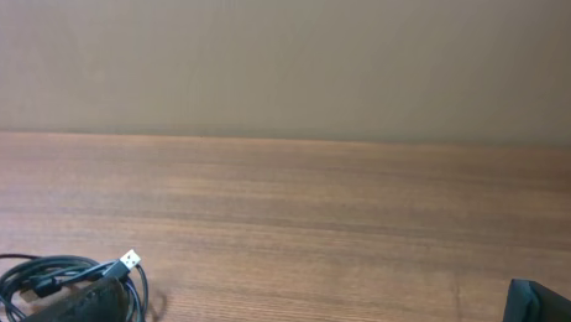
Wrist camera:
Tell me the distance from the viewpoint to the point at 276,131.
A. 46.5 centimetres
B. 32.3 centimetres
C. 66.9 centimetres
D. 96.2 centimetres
C. 66.9 centimetres
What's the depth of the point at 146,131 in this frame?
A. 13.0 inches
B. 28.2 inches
B. 28.2 inches
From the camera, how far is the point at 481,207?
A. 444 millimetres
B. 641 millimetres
A. 444 millimetres
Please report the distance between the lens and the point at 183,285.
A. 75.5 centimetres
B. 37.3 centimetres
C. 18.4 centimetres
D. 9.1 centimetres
B. 37.3 centimetres
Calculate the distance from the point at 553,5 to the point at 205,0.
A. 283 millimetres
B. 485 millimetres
B. 485 millimetres
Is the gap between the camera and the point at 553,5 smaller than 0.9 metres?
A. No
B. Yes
B. Yes
